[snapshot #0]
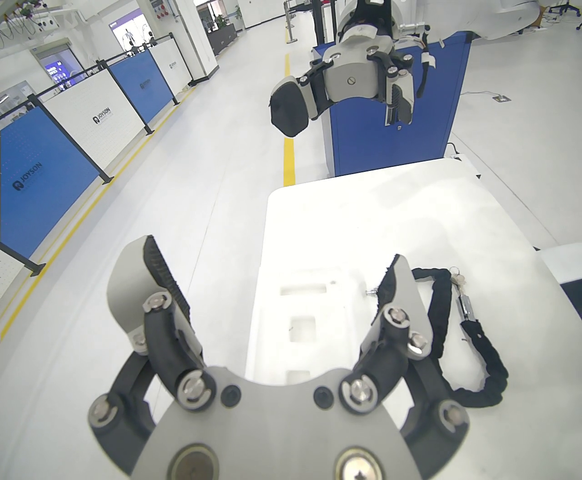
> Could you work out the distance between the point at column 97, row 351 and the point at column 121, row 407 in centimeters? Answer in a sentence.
I get 167.8 cm.
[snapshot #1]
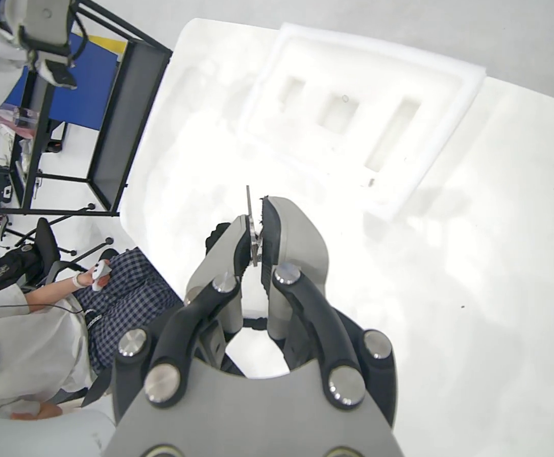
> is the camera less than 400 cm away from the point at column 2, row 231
Yes.
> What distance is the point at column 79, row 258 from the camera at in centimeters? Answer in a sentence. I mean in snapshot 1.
It's roughly 169.8 cm from the lens.
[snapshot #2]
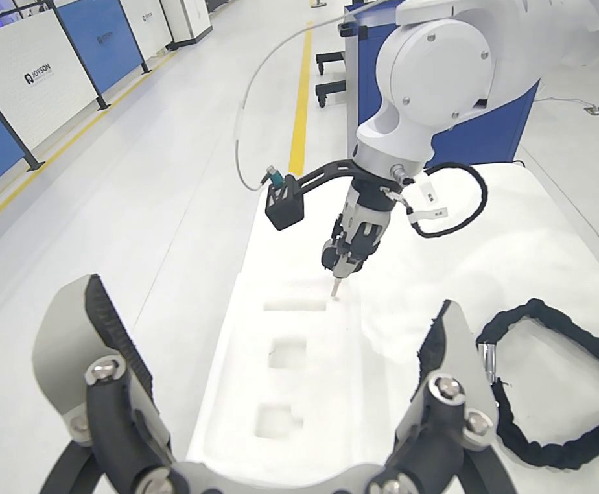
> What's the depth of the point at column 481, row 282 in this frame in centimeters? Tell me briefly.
50.0 cm from the camera.
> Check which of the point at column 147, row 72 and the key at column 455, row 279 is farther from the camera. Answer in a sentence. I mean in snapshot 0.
That's the point at column 147, row 72.
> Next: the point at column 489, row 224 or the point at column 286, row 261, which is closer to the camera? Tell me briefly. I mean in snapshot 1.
Should be the point at column 286, row 261.
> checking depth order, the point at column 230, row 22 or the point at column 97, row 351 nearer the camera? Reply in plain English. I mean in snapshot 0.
The point at column 97, row 351, by the look of it.
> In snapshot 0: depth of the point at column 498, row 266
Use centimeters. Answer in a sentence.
I'd estimate 41.1 cm.
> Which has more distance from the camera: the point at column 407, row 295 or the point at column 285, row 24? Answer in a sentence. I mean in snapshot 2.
That's the point at column 285, row 24.
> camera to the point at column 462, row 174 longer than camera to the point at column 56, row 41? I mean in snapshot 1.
Yes.
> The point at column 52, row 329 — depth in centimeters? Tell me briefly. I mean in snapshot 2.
Maybe 8.2 cm.
